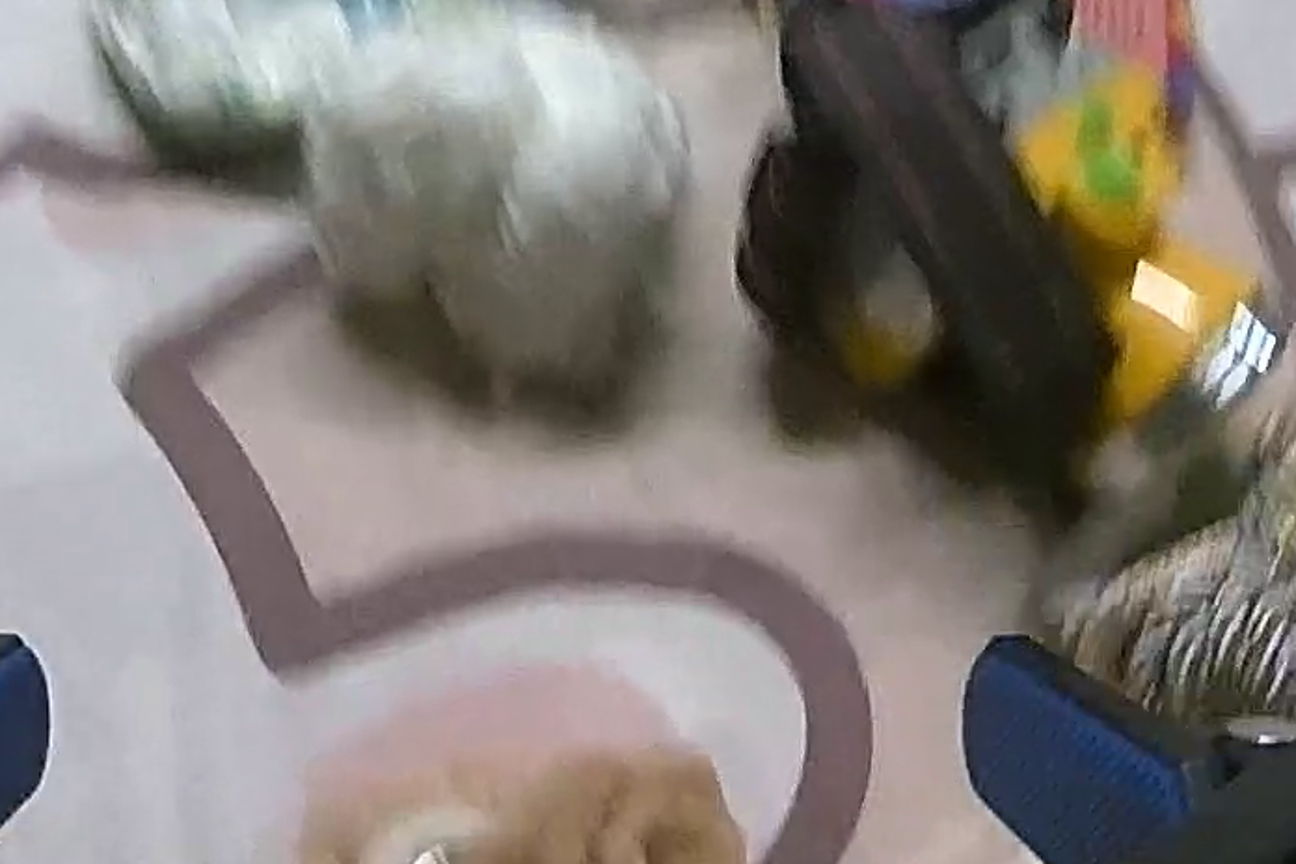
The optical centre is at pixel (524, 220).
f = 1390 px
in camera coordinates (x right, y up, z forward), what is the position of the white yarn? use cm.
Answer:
-0.2, 2.5, 21.7
